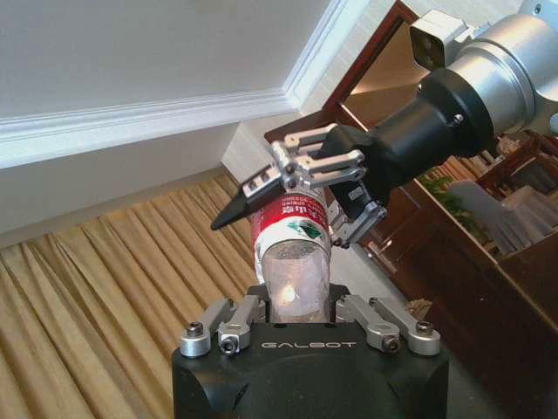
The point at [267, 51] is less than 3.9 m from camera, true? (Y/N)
Y
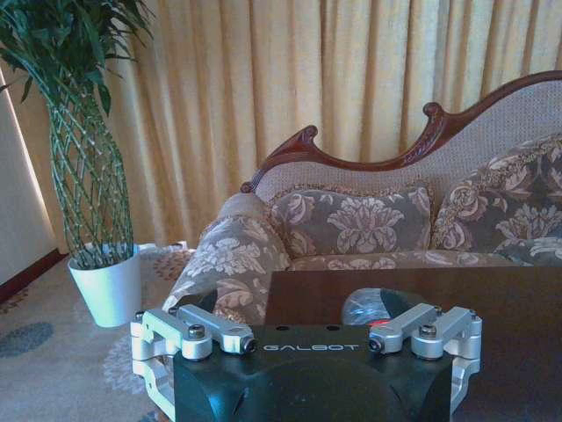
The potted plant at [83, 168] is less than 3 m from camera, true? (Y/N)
Y
